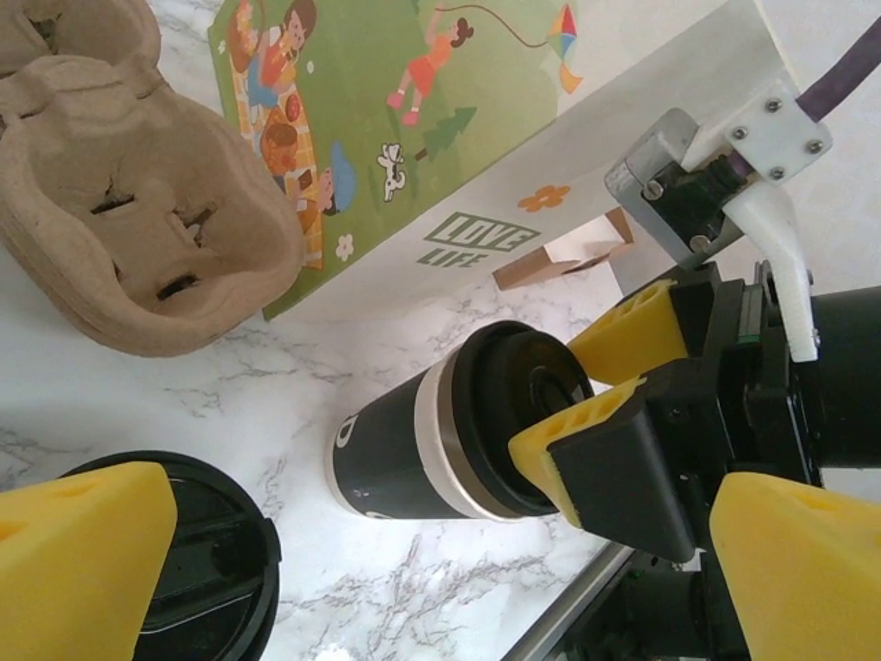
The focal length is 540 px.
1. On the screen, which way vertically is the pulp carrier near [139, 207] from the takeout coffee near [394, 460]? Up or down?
up
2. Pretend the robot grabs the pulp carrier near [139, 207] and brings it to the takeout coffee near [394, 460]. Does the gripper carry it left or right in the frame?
right
